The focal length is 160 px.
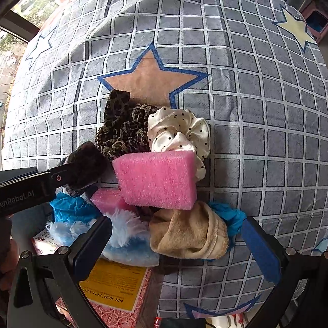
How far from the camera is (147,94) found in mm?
193

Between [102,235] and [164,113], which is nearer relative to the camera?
[102,235]

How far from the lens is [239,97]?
0.578 ft

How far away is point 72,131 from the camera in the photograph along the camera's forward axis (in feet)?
0.698

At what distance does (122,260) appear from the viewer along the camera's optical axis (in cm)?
13.0

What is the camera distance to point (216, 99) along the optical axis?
18.1cm

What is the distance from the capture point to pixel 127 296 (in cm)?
9.6

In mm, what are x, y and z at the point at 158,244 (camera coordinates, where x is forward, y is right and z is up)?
(128, -6, -72)

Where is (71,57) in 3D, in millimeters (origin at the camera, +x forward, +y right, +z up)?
(192, -167, 190)

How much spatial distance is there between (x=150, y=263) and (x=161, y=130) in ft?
0.435

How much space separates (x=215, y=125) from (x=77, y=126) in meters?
0.202

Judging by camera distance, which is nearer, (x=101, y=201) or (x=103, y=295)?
(x=103, y=295)

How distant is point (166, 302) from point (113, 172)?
25.2 centimetres

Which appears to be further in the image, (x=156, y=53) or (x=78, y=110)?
(x=78, y=110)

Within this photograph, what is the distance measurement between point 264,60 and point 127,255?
31.7 cm

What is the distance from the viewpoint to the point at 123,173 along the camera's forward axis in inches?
5.27

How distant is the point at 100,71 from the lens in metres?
0.202
